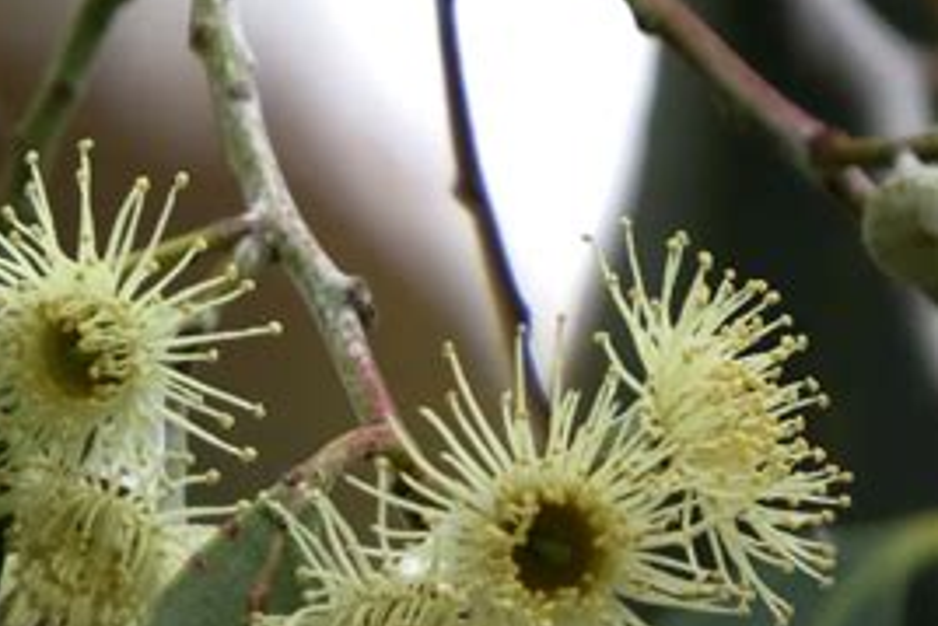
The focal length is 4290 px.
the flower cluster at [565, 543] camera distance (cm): 17.7
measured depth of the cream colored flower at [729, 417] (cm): 17.7
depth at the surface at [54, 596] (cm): 18.2
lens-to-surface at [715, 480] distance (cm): 17.7
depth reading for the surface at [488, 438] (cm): 17.8
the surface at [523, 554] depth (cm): 17.6
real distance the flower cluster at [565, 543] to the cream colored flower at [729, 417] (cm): 0.9
